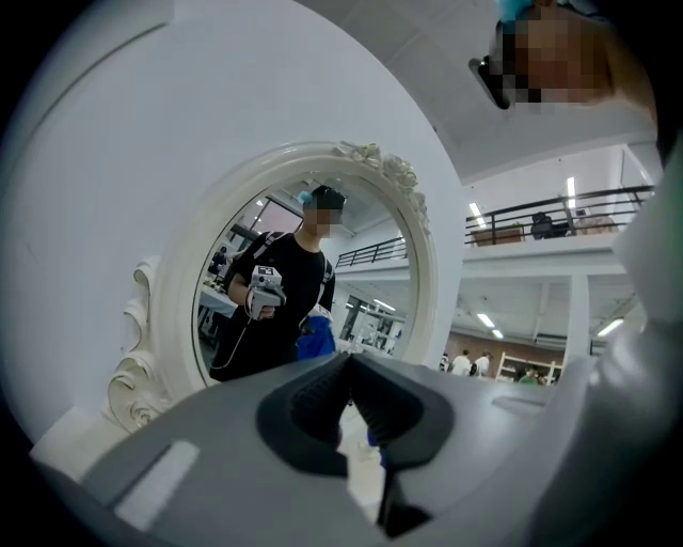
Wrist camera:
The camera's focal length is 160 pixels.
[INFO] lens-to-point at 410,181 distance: 12.9 inches
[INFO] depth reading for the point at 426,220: 14.5 inches
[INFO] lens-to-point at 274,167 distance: 8.2 inches
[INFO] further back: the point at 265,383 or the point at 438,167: The point at 438,167
